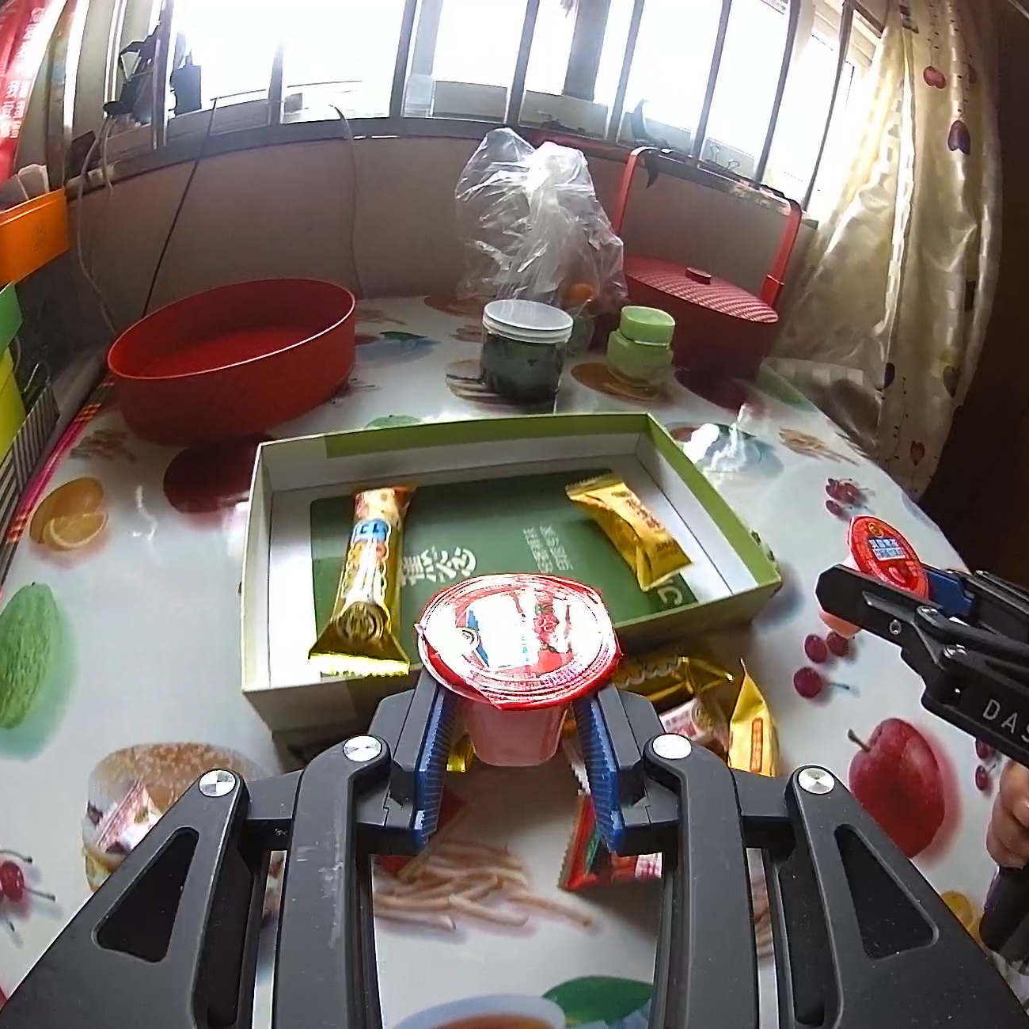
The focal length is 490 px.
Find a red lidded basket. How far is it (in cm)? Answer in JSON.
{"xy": [703, 308], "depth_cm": 42.5}
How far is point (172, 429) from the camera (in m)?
0.269
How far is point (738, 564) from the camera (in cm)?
24.4
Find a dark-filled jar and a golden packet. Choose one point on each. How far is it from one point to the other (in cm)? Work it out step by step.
Dark-filled jar: pixel (523, 347), depth ≈ 34.6 cm
Golden packet: pixel (629, 527), depth ≈ 24.7 cm
Gap in the image plane ≈ 14.5 cm
Depth gap = 34.6 - 24.7 = 9.9 cm
Total distance = sqrt(gap in the image plane^2 + depth gap^2) = sqrt(14.5^2 + 9.9^2) = 17.6 cm
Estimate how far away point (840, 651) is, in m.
0.232
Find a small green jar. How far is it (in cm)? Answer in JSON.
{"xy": [640, 341], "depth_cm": 39.0}
